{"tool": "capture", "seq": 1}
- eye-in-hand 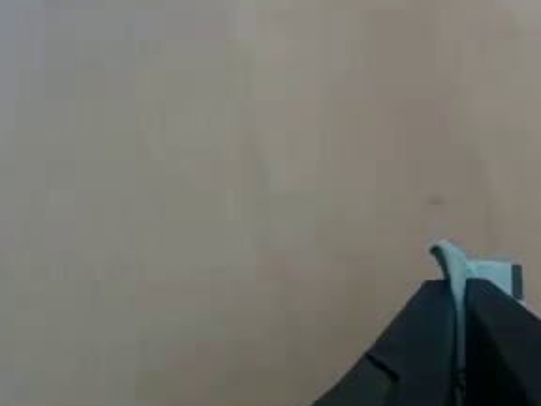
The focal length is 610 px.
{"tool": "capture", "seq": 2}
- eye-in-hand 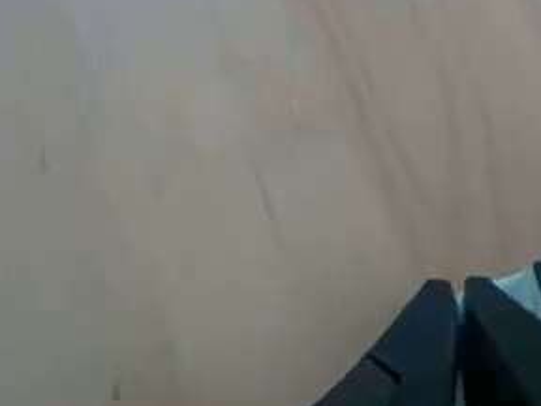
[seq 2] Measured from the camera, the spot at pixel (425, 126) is 0.12 m away.
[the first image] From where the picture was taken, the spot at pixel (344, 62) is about 0.15 m away.
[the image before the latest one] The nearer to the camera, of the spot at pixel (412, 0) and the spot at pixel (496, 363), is the spot at pixel (496, 363).
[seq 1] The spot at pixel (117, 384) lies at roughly 0.14 m from the camera.
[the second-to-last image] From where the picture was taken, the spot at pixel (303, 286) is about 0.14 m away.
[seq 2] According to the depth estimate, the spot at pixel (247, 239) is 0.12 m from the camera.
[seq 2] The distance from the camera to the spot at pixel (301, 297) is 0.11 m.
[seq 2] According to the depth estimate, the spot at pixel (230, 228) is 0.12 m from the camera.
